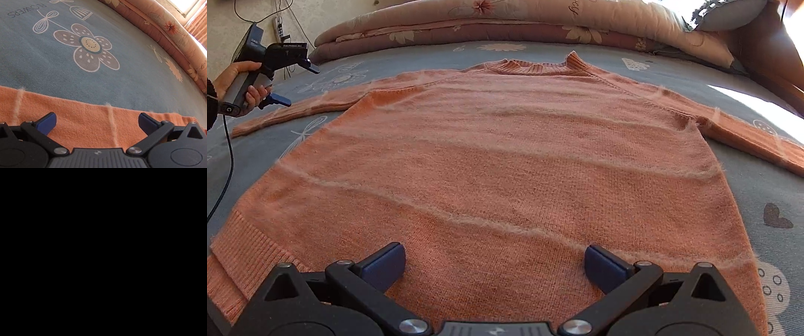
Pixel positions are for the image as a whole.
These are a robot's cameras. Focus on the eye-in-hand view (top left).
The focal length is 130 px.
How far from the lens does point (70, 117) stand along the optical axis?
16.5cm

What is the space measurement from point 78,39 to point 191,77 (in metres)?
0.821

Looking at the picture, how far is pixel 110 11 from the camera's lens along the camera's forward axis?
0.584 m

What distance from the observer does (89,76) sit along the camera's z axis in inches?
9.35

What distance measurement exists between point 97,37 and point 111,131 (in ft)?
0.851

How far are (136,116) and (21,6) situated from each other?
40.9cm

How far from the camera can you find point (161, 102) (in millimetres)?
322

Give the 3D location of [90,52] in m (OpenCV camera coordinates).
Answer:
(-0.030, -0.071, 0.283)

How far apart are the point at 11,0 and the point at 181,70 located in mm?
900

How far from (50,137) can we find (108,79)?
0.538 ft

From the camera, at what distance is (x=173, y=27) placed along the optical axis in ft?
1.938

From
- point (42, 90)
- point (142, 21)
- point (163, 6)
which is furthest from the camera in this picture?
point (163, 6)

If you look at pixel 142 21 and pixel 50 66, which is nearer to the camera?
pixel 50 66

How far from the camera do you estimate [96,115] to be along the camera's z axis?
18.5 centimetres

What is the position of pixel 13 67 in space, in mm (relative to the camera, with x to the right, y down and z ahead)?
(-140, -27, 162)

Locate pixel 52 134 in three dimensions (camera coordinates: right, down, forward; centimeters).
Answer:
(-6.2, 6.2, 13.8)

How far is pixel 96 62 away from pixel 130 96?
0.341ft

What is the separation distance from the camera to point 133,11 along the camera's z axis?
63.2 centimetres

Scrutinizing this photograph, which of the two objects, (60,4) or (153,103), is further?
(60,4)

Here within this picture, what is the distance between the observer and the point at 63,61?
22.5 centimetres

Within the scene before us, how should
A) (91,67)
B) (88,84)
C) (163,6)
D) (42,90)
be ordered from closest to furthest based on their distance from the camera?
(42,90)
(88,84)
(91,67)
(163,6)

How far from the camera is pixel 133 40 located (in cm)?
48.2

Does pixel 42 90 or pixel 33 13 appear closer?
pixel 42 90
